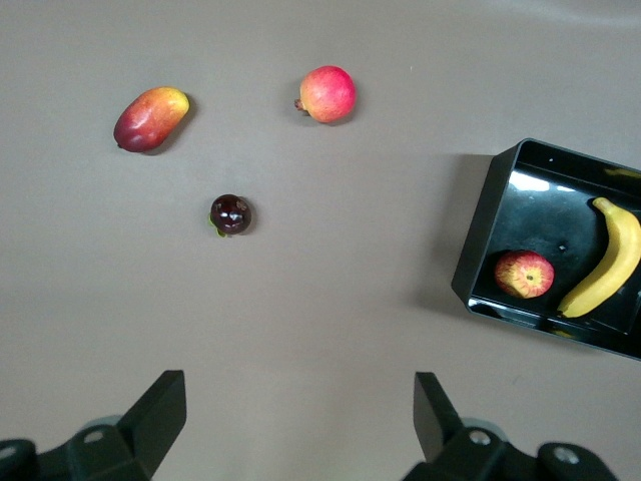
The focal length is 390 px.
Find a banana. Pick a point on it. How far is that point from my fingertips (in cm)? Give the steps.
Where the fingertips would meet: at (299, 391), depth ≈ 16.4 cm
Banana: at (622, 258), depth ≈ 56.7 cm
Forward = object depth − fingertip depth = 56.7 − 16.4 = 40.3 cm
Right of the fingertips ≈ 45.1 cm
Down from the fingertips ≈ -4.3 cm
Straight-line distance = √(forward² + right² + down²) = √(40.3² + 45.1² + (-4.3)²) = 60.6 cm
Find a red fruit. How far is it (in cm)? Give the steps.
Location: (328, 89)
Opposite edges: (303, 79), (352, 108)
Apparent size = √((352 − 303)² + (108 − 79)²) = 57 px
Real size ≈ 7.9 cm
Depth = focal length × real size / apparent size = 390 × 7.9 / 57 = 54.1 cm
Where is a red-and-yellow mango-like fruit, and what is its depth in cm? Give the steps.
Location: (154, 114)
Opposite edges: (122, 147), (179, 90)
Apparent size = √((179 − 122)² + (147 − 90)²) = 81 px
Real size ≈ 12.0 cm
Depth = focal length × real size / apparent size = 390 × 12.0 / 81 = 57.8 cm
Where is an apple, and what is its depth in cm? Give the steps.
Location: (524, 273)
Opposite edges: (524, 250), (524, 298)
Apparent size = 298 − 250 = 48 px
Real size ≈ 7.0 cm
Depth = focal length × real size / apparent size = 390 × 7.0 / 48 = 56.9 cm
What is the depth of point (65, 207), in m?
0.62
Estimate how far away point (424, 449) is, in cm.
13.6
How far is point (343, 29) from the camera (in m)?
0.58
